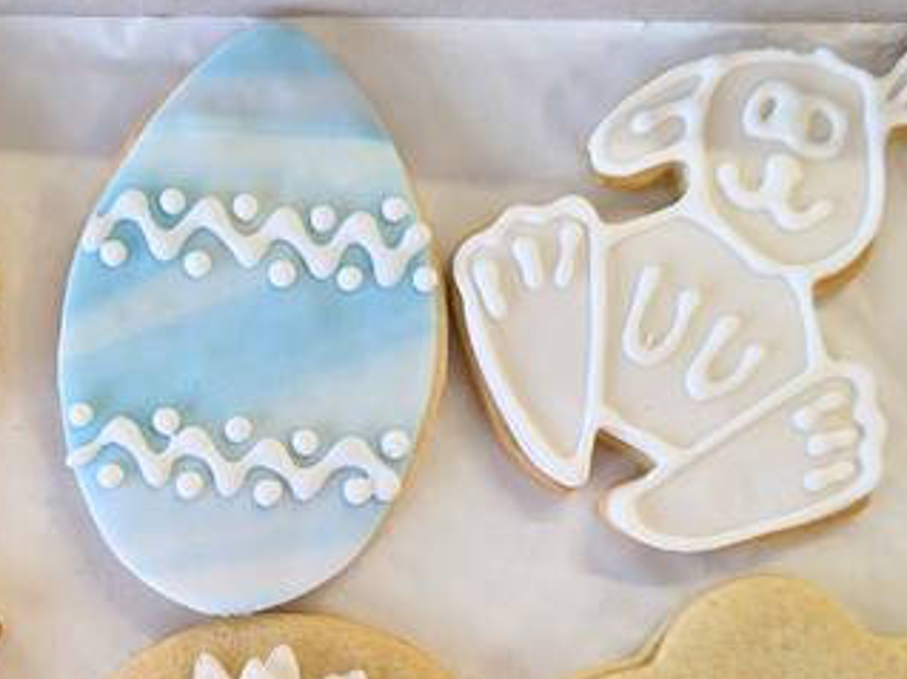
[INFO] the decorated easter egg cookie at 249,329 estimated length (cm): 9.0
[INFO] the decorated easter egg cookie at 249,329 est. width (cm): 5.8
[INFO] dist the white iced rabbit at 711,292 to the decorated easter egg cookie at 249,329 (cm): 7.2
